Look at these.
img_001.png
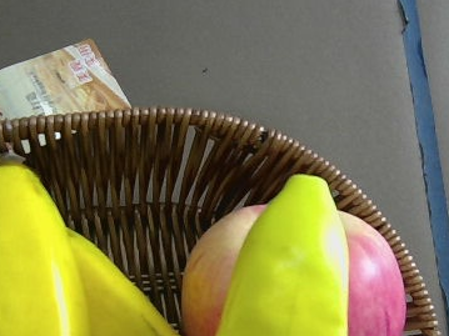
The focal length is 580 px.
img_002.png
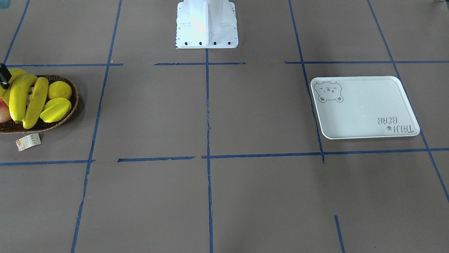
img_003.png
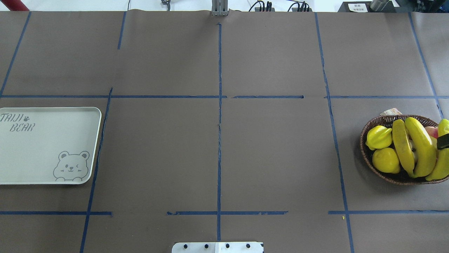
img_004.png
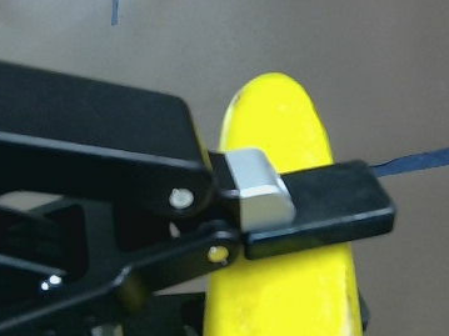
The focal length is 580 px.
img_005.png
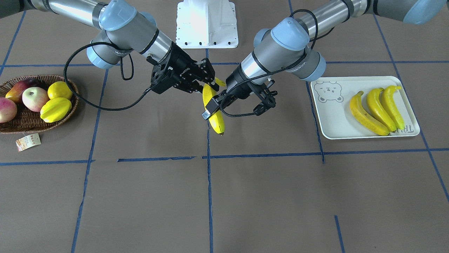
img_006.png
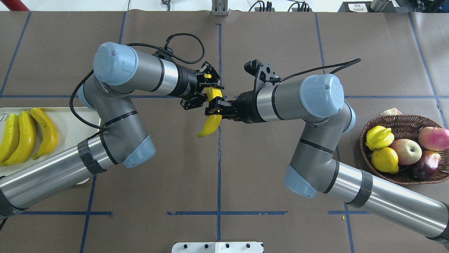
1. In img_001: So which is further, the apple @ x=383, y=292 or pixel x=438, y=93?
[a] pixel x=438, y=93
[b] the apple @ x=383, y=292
a
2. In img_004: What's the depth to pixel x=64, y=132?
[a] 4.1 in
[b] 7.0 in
a
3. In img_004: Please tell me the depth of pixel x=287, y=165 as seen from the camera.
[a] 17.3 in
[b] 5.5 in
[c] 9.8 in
b
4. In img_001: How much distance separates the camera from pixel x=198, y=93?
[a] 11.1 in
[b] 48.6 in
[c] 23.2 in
a
